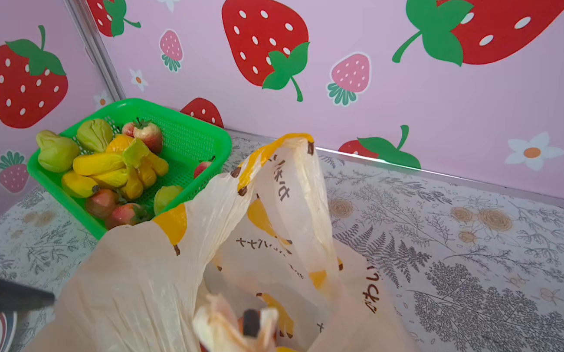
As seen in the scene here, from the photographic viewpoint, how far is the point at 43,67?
1.985ft

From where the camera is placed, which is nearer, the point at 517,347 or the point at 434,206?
the point at 517,347

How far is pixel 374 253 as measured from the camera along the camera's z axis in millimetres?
450

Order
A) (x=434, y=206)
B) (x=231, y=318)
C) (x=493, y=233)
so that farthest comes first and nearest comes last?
(x=434, y=206) → (x=493, y=233) → (x=231, y=318)

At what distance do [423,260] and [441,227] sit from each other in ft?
0.216

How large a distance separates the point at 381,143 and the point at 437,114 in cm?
10.4

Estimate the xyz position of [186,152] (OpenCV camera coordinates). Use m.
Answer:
(-0.206, -0.048, 0.596)

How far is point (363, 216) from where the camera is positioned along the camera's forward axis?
0.496 metres

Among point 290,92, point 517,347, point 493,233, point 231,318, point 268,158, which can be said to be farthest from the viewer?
point 290,92

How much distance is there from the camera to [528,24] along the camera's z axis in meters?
0.406

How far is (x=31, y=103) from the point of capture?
59.9 cm

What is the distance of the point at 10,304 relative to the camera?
0.395 ft

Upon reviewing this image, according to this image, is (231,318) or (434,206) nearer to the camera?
(231,318)

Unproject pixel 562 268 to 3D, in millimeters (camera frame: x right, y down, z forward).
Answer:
(345, 108, 428)

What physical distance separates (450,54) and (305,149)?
0.400m

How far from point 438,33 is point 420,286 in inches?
12.95

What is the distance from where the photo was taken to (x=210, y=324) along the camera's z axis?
0.083m

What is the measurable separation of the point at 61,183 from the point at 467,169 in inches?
28.83

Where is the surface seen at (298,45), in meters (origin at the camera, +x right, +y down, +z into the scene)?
(0.027, -0.223, 0.529)

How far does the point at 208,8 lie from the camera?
1.796ft

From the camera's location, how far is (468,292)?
40.9cm

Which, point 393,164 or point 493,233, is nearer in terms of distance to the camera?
point 493,233

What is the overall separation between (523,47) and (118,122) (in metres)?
0.728
